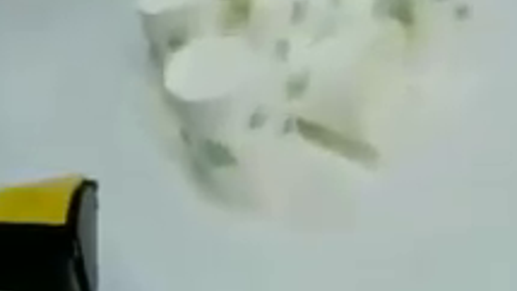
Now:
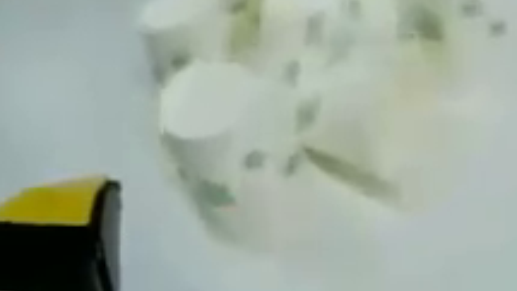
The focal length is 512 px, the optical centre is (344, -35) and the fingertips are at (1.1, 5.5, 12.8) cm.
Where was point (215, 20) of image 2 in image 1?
[208, 4]
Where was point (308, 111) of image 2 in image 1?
[298, 84]
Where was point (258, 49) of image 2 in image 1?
[249, 29]
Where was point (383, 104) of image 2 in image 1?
[365, 79]
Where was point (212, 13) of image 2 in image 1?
out of view
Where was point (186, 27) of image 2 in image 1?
[183, 9]
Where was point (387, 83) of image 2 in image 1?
[368, 60]
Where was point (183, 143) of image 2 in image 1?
[188, 105]
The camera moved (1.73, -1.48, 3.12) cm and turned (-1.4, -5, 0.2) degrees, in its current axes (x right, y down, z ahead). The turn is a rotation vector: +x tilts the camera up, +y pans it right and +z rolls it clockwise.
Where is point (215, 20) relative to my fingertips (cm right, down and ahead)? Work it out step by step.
Same point in image 1: (208, 4)
Lens distortion: small
Without the rotation = (208, 4) rotated by (1.4, 5, -0.2) degrees = (255, -9)
Shift in x = 255 - 215 = 40 px
Pixels from centre = 255 - 344 = -89 px
Depth = (focal length * move right - pixels from centre * move ahead) / shift = (512 * 1.73 - (-89) * 3.12) / 40 = (885.76 - (-277.68)) / 40 = 1163.44 / 40 = 29.1 cm
Right of the camera: about -7.5 cm
Down from the camera: about 3.2 cm
From the fingertips = (right, down, depth) - fingertips = (-7.5, 3.2, 29.1) - (1.1, 5.5, 12.8) = (-8.6, -2.3, 16.3) cm
If I closed now, would that point be between the fingertips? no
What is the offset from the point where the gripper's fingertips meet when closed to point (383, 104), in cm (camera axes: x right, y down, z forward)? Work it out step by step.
Same point in image 1: (365, 79)
Lens distortion: too large to triangulate
Depth: about 24.7 cm
Right of the camera: about 2.0 cm
Down from the camera: about 6.9 cm
From the fingertips = (right, down, depth) - fingertips = (2.0, 6.9, 24.7) - (1.1, 5.5, 12.8) = (0.9, 1.4, 11.9) cm
If I closed now, would that point be between the fingertips? no
